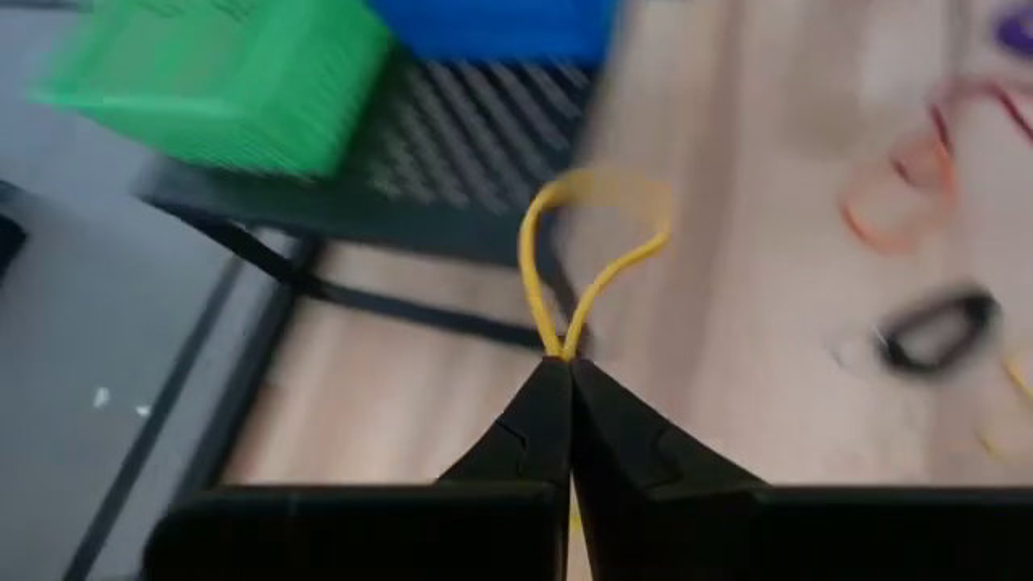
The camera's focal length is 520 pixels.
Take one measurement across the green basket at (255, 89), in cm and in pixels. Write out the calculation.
True size ≈ 13.1 cm
Edges: (44, 87), (370, 87)
Apparent size = 370 − 44 = 326 px
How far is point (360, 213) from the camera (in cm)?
21.9
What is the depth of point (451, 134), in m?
0.222
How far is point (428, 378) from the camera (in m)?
0.333
